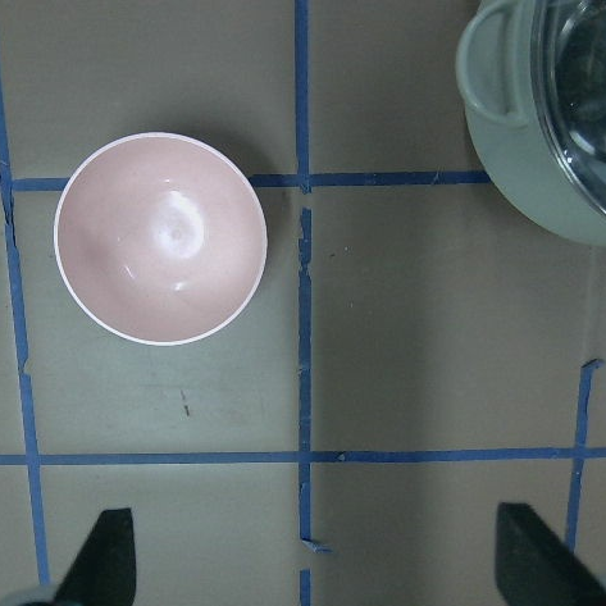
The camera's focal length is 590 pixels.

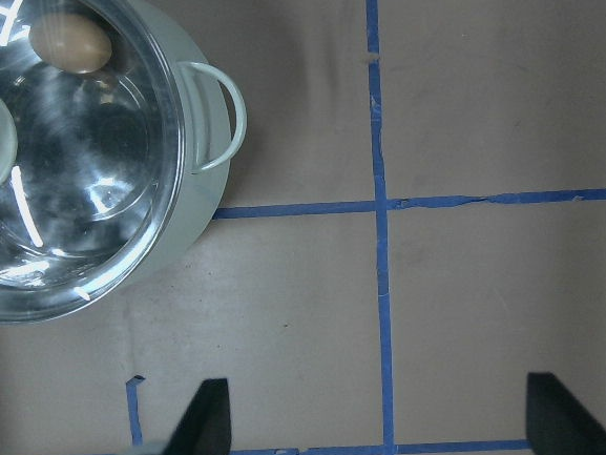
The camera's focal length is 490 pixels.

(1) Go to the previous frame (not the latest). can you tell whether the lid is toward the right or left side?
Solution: Right.
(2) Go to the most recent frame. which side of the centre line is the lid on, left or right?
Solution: Left.
